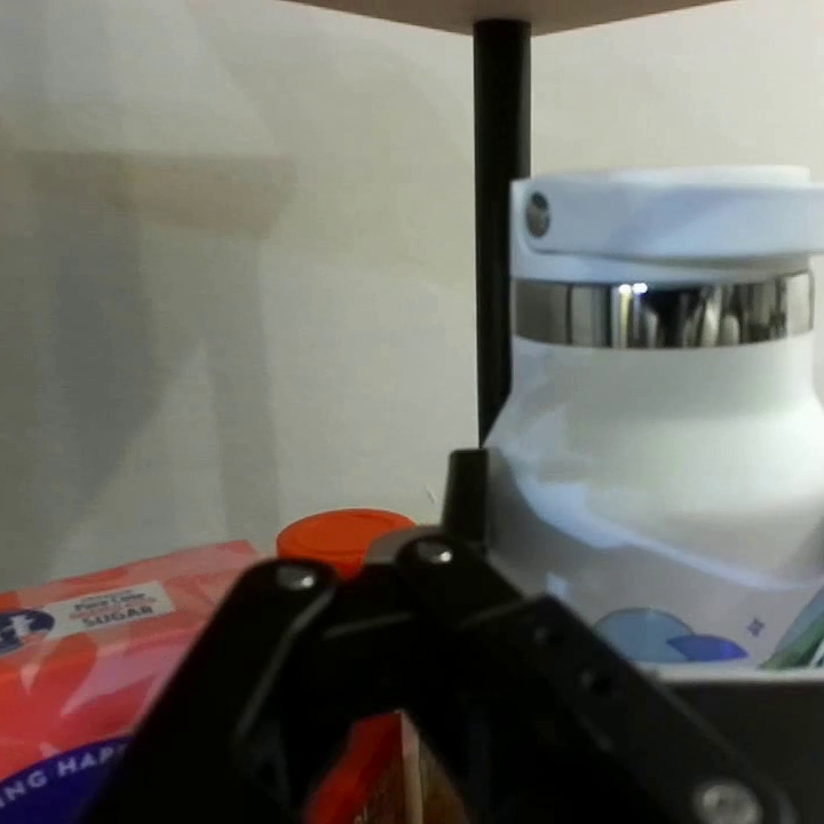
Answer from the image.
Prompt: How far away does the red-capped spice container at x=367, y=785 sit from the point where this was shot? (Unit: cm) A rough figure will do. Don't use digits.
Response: twenty-six centimetres

